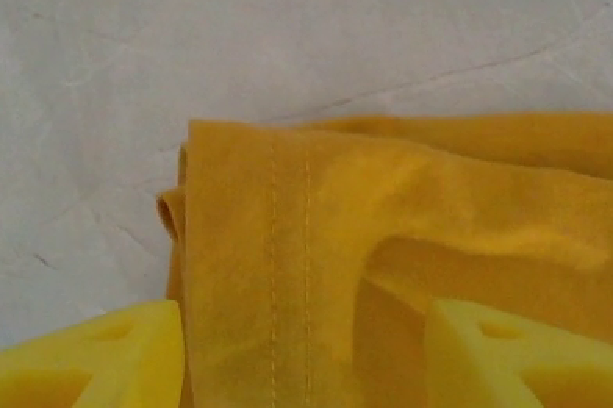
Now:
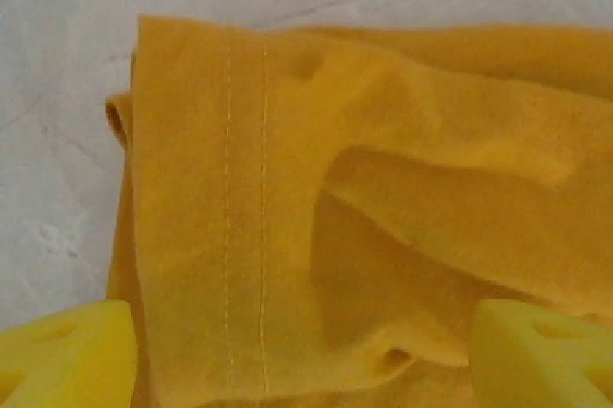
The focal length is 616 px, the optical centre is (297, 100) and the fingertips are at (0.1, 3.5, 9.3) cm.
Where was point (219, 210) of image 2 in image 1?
[266, 305]
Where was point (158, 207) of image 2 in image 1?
[208, 303]
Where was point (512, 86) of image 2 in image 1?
[543, 174]
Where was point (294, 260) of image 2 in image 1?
[337, 351]
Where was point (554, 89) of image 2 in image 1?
[585, 176]
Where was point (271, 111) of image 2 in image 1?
[314, 207]
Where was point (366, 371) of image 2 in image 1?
out of view
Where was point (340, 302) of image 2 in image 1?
[382, 392]
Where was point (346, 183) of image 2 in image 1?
[385, 273]
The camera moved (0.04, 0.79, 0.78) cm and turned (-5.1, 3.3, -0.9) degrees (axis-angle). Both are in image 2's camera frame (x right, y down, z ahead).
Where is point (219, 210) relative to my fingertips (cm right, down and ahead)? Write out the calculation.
Same point in image 1: (266, 305)
Lens distortion: small
Corrected for the turn = (266, 305) rotated by (5.1, -3.3, 0.9) degrees = (229, 246)
Parallax in y = 246 − 210 = 36 px
Pixels from centre = 246 − 100 = 146 px
Depth = (focal length × move down − pixels from centre × move ahead) / parallax = (616 × 0.79 − 146 × 0.78) / 36 = (486.64 − 113.88) / 36 = 372.76 / 36 = 10.4 cm
Right of the camera = (x − centre x) × depth / focal length = (219 − 297) × 10.4 / 616 = -1.3 cm
Down from the camera = (y − centre y) × depth / focal length = (210 − 100) × 10.4 / 616 = 1.9 cm
From the fingertips = (right, down, depth) − fingertips = (-1.3, 1.9, 10.4) − (0.1, 3.5, 9.3) = (-1.4, -1.6, 1.1) cm
Between the fingers? no
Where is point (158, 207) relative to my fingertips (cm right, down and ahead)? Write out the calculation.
Same point in image 1: (208, 303)
Lens distortion: small
Corrected for the turn = (208, 303) rotated by (5.1, -3.3, 0.9) degrees = (171, 244)
Parallax in y = 244 − 207 = 37 px
Pixels from centre = 244 − 100 = 144 px
Depth = (focal length × move down − pixels from centre × move ahead) / parallax = (616 × 0.79 − 144 × 0.78) / 37 = (486.64 − 112.32) / 37 = 374.32 / 37 = 10.1 cm
Right of the camera = (x − centre x) × depth / focal length = (158 − 297) × 10.1 / 616 = -2.3 cm
Down from the camera = (y − centre y) × depth / focal length = (207 − 100) × 10.1 / 616 = 1.8 cm
From the fingertips = (right, down, depth) − fingertips = (-2.3, 1.8, 10.1) − (0.1, 3.5, 9.3) = (-2.4, -1.7, 0.8) cm
Between the fingers? no
